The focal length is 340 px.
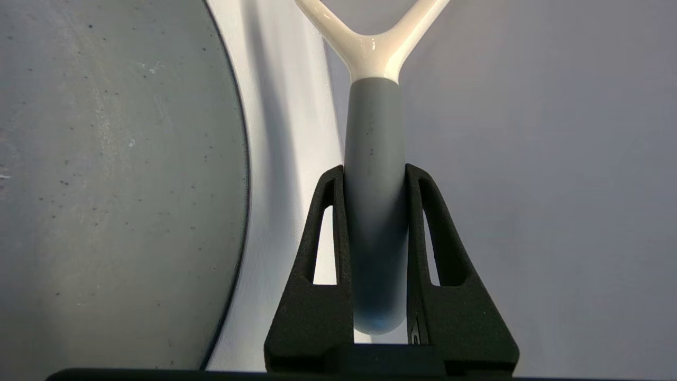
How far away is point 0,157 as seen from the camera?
0.085 m
